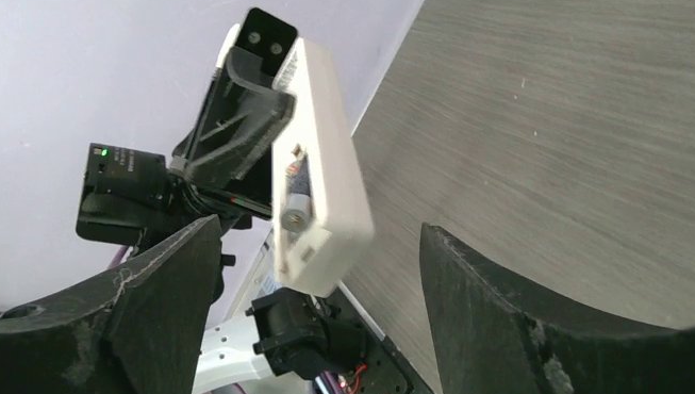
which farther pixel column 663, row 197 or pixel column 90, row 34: pixel column 90, row 34
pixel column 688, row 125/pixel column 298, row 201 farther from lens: pixel column 688, row 125
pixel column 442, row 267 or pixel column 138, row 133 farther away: pixel column 138, row 133
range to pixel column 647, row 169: 40.0cm
